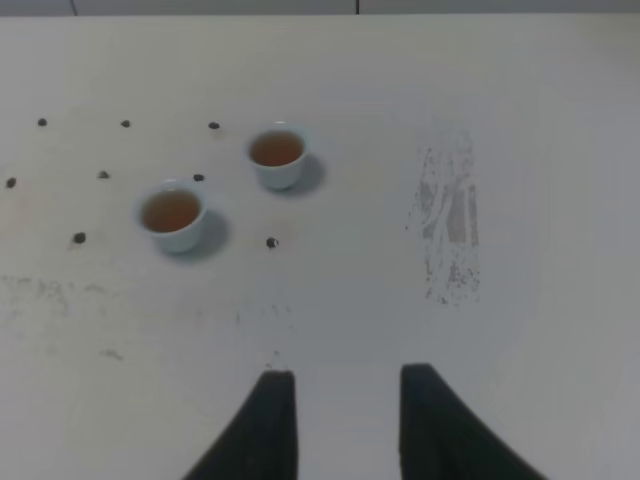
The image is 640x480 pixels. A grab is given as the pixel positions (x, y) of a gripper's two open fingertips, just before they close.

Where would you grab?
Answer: [[129, 247], [225, 215]]

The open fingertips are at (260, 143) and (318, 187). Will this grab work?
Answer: Yes

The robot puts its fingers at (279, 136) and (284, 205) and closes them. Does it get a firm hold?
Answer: Yes

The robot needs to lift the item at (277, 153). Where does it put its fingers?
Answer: [[235, 175], [323, 163]]

